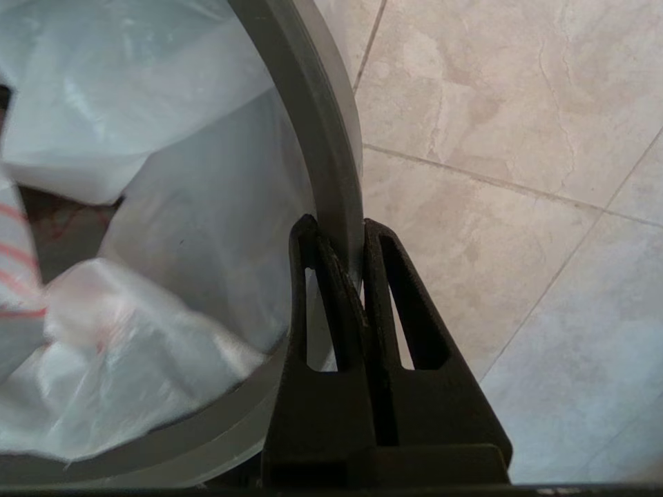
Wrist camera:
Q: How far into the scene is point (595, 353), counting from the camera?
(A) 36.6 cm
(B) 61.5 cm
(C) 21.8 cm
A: B
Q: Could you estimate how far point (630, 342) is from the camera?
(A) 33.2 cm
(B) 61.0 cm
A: B
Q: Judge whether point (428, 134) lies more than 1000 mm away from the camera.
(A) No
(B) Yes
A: A
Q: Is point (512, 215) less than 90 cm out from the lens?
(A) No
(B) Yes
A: B
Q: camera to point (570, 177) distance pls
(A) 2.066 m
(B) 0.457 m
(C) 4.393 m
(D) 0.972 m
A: B
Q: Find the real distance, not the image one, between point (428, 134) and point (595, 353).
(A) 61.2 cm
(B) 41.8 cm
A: B
